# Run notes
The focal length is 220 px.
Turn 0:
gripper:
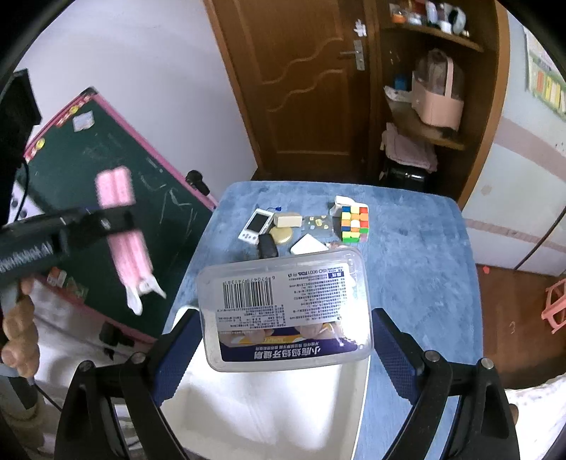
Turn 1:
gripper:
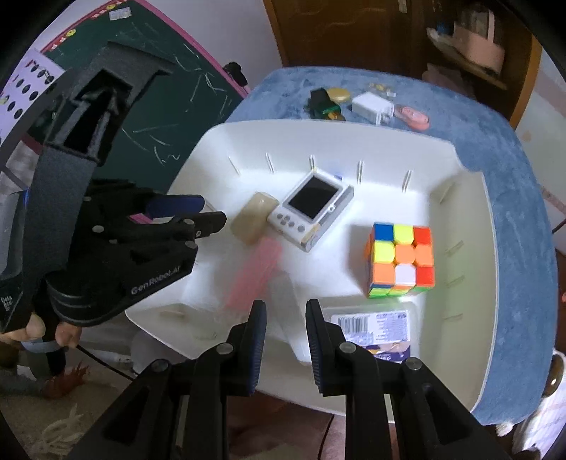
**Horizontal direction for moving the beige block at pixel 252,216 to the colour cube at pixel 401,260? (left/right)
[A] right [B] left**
A

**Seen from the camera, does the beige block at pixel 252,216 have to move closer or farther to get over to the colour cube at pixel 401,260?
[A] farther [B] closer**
B

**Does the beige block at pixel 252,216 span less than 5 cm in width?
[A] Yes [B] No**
A

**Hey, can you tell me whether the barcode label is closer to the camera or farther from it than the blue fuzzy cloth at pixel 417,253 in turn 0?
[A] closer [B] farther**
A

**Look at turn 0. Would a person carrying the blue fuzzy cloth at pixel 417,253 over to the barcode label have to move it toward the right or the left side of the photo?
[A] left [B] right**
A

